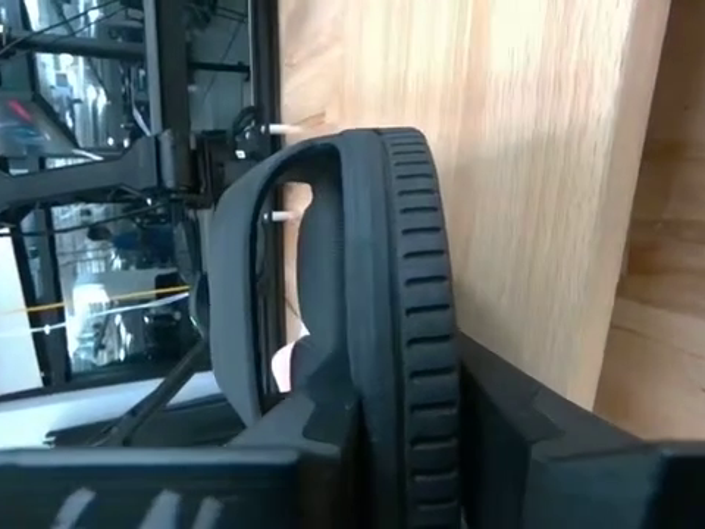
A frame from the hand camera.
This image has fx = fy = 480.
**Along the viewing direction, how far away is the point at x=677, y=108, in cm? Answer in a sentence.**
It's 14.6 centimeters away.

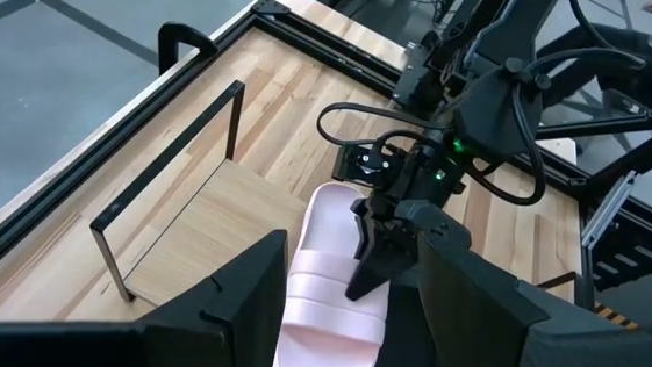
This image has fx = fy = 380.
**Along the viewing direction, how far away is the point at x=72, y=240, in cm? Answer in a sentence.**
It's 42.6 centimeters away.

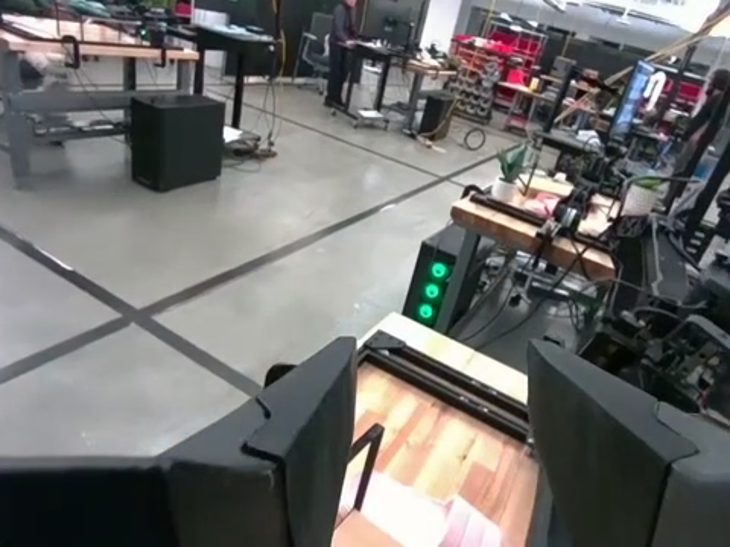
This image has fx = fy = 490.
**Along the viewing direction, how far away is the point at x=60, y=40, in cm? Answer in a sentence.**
It's 290.4 centimeters away.

